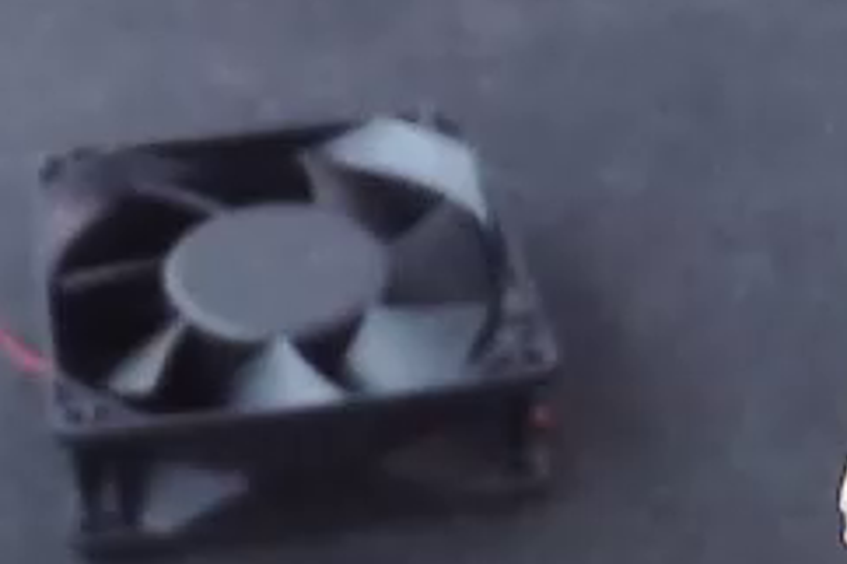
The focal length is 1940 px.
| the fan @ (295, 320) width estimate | 9.2 centimeters. |
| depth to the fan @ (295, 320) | 36.3 centimeters. |
